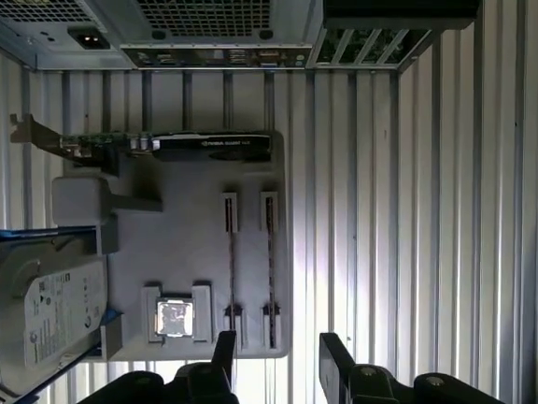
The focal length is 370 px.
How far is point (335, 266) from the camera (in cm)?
35.6
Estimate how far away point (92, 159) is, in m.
0.305
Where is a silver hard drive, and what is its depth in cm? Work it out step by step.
Pixel: (33, 294)
Edge pixels: (27, 239), (41, 384)
Size in the image = √((41 - 27)² + (384 - 239)²) = 146 px
True size ≈ 9.8 cm
Depth = focal length · true size / size in the image = 370 · 9.8 / 146 = 24.8 cm
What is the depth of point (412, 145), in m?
0.351
